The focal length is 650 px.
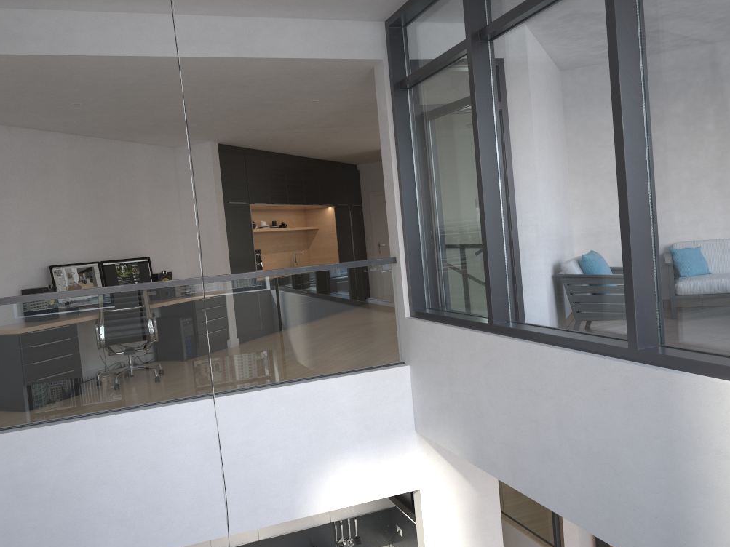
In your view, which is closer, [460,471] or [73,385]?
[73,385]

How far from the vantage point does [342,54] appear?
200 inches

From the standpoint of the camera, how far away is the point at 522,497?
7.39 meters

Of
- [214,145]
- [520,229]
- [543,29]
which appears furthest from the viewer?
[214,145]

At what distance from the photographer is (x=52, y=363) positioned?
14.7 ft

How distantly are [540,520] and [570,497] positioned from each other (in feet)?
13.2

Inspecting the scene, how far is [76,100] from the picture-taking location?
5.62m

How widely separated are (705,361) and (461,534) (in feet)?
11.5

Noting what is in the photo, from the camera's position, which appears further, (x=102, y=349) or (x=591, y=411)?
(x=102, y=349)

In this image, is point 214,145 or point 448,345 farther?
point 214,145

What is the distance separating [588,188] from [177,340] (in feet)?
10.1

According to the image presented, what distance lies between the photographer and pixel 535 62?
3.65 meters

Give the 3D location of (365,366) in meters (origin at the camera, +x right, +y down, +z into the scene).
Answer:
(0.00, 0.77, 5.31)

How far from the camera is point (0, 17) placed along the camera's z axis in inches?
167

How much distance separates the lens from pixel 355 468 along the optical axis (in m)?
5.19

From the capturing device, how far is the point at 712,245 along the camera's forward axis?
2.68 m

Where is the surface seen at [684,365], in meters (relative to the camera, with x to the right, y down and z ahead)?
(1.35, 0.39, 2.72)

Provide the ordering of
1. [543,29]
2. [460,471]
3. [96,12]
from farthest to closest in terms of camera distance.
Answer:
[460,471] → [96,12] → [543,29]

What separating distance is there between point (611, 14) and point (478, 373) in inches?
91.1

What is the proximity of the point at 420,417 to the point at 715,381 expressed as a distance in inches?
117

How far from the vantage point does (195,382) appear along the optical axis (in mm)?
4835

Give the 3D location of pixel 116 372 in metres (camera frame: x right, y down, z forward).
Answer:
(-1.78, 0.71, 4.64)

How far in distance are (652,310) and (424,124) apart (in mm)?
2560
